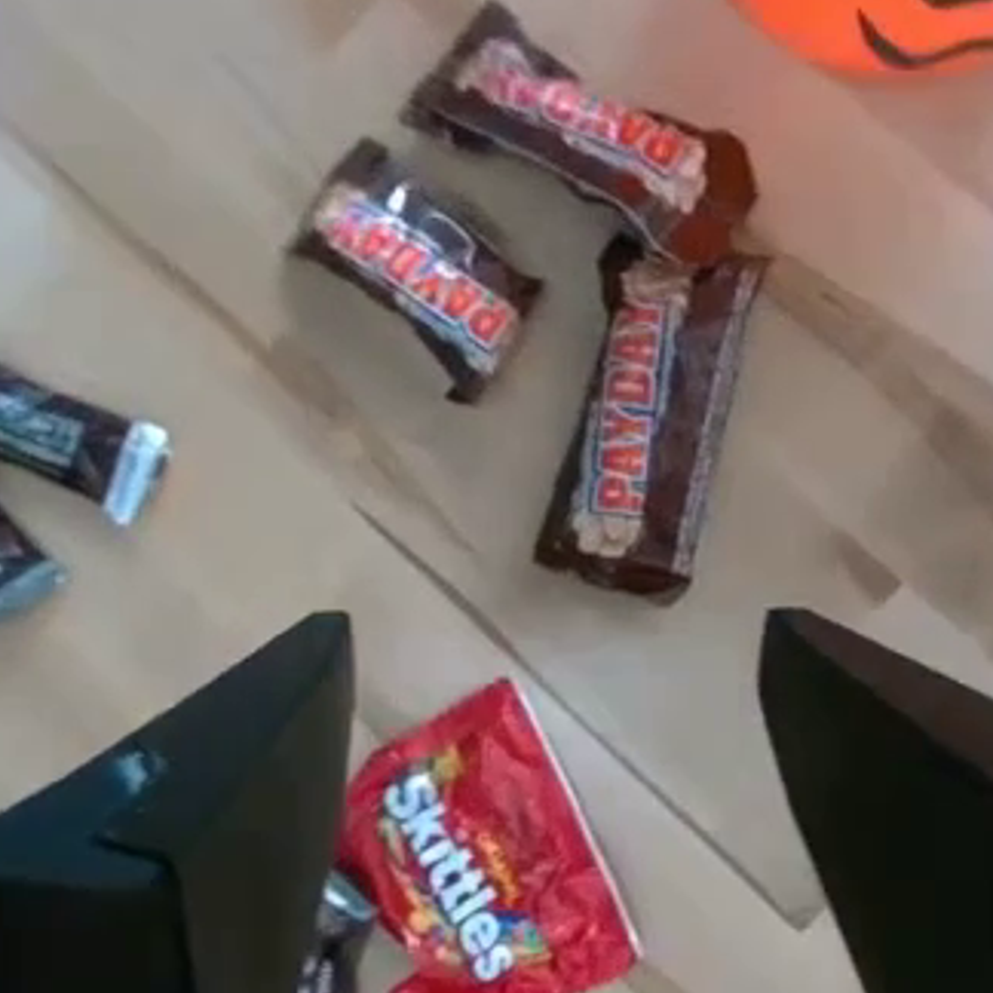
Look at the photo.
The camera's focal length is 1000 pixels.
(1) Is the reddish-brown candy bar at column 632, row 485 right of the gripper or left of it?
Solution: right
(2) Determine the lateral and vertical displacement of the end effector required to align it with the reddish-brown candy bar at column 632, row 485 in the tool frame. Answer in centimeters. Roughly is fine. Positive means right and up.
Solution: 3, -3
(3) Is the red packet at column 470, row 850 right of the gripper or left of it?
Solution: left
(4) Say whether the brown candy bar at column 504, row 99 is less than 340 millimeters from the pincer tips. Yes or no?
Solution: yes
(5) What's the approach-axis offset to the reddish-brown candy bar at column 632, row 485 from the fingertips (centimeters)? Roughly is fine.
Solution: 15
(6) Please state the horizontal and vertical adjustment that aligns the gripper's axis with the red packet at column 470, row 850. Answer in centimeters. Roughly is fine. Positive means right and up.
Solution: -2, -13
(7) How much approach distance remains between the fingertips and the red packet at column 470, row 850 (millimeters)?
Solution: 121
